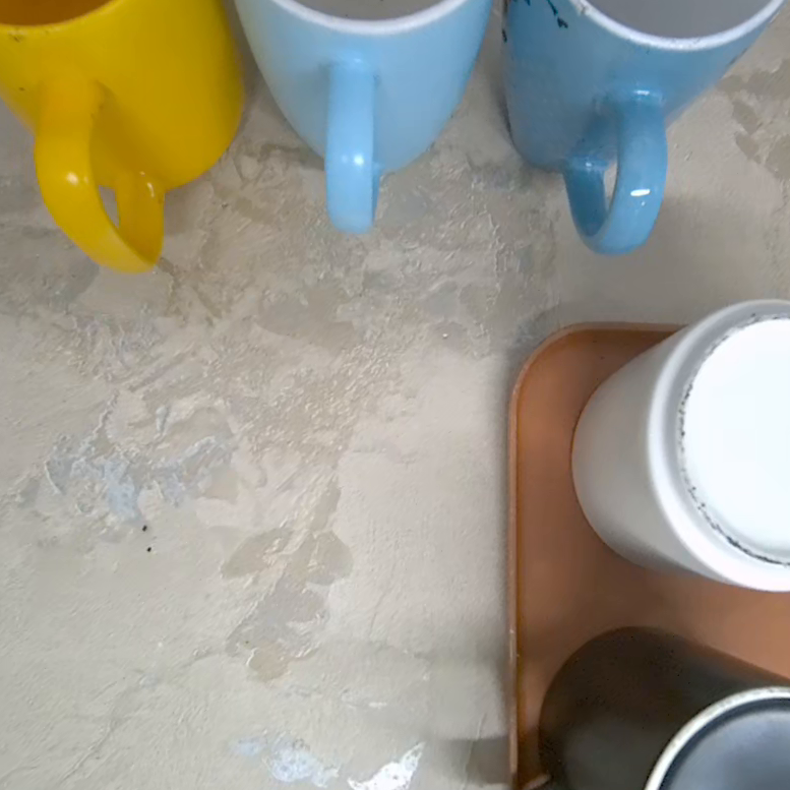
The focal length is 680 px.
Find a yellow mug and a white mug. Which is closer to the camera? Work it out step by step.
Yellow mug: pixel (64, 31), depth ≈ 17.4 cm
White mug: pixel (735, 463), depth ≈ 19.9 cm
Comparison: 17.4 < 19.9
Closer to the camera: yellow mug
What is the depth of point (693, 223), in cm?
29.3
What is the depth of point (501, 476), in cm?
27.6
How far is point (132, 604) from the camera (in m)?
0.26
